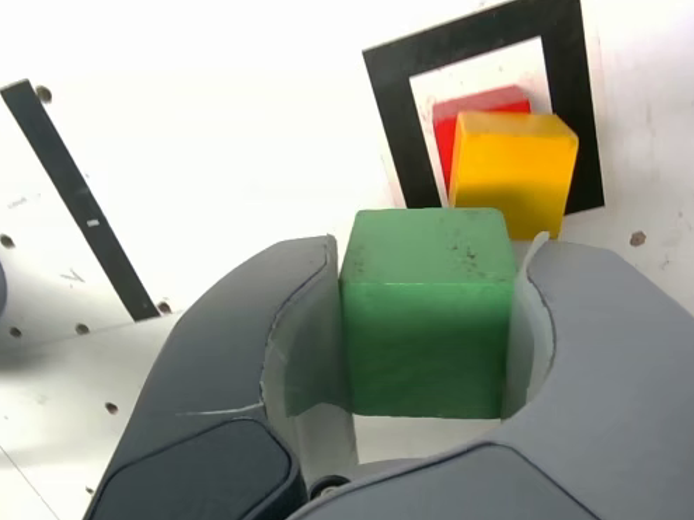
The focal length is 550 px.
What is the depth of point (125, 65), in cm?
27.3
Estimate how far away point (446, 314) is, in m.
0.112
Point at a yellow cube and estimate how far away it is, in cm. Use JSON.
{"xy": [515, 160], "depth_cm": 19.5}
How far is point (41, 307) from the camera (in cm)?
35.6
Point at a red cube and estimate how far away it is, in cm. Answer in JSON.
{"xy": [509, 98], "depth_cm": 23.0}
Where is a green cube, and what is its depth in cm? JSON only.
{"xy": [425, 365], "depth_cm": 11.8}
